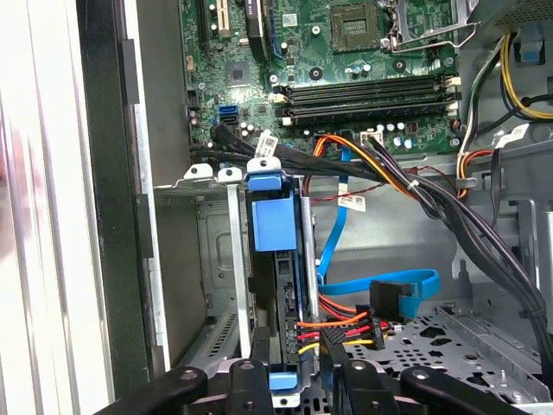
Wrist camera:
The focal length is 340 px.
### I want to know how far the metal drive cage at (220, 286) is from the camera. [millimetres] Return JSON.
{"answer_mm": 332}

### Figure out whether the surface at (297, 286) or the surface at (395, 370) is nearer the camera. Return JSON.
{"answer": "surface at (297, 286)"}

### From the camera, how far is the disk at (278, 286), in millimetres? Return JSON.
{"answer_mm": 182}

